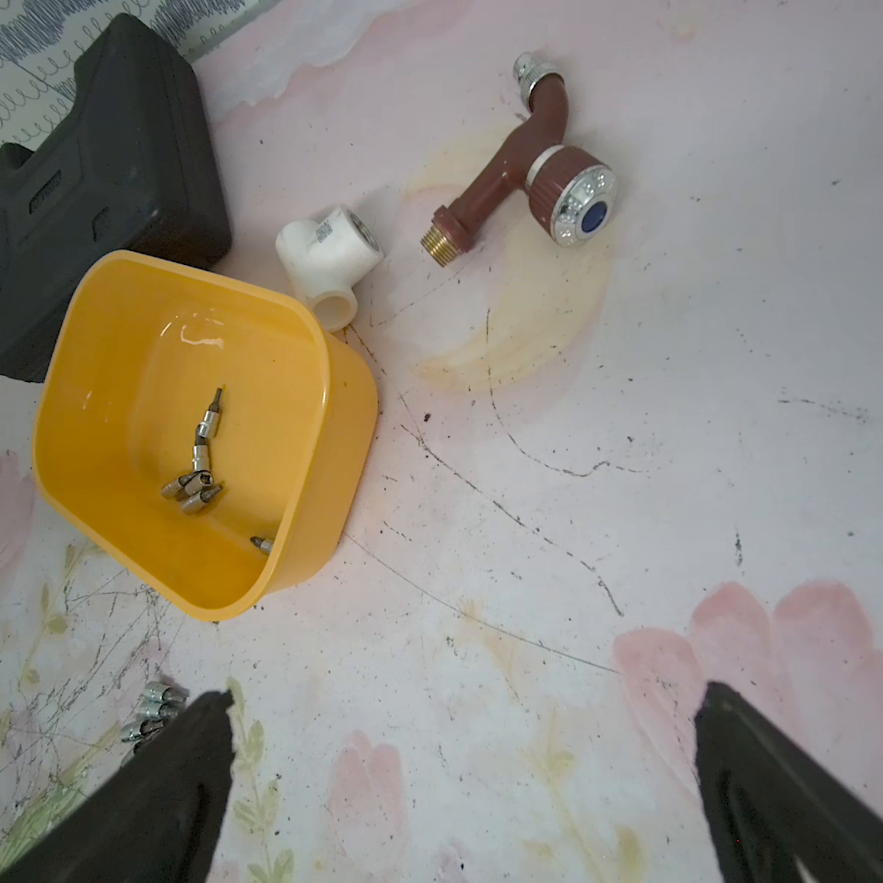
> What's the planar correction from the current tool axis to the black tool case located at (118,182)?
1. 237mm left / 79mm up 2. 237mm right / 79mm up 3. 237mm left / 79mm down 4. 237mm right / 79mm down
1.
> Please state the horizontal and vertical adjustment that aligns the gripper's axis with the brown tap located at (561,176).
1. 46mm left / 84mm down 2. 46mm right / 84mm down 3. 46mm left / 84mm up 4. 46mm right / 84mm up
4.
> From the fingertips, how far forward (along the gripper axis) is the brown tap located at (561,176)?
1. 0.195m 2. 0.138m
1.
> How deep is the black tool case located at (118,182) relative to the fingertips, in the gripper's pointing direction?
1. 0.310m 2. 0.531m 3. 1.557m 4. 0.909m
1.
